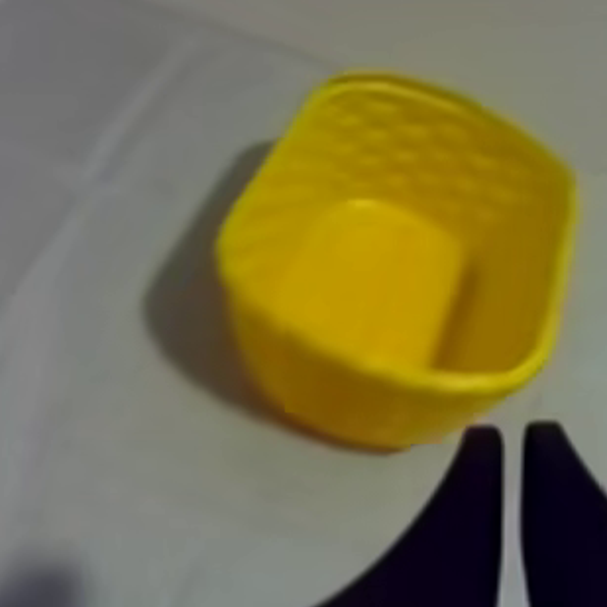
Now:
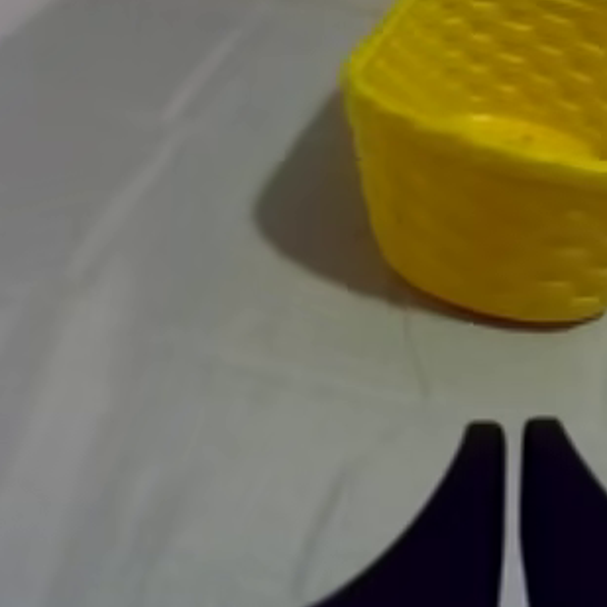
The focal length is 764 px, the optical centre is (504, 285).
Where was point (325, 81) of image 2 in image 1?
[236, 139]
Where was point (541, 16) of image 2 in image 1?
[433, 124]
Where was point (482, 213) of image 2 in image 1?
[323, 386]
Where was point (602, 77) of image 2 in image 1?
[482, 188]
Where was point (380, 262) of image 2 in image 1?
[247, 367]
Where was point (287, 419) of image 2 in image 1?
[157, 522]
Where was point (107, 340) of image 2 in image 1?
[15, 432]
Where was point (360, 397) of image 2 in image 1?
[216, 506]
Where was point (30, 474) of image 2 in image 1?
out of view
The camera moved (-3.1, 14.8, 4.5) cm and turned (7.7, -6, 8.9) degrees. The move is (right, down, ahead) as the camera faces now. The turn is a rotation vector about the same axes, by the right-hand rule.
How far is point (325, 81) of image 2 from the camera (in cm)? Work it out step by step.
Match in image 1: (236, 139)
Lens distortion: too large to triangulate
Depth ≈ 55.0 cm
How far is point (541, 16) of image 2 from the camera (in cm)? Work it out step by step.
Match in image 1: (433, 124)
Lens distortion: too large to triangulate
Depth ≈ 50.4 cm
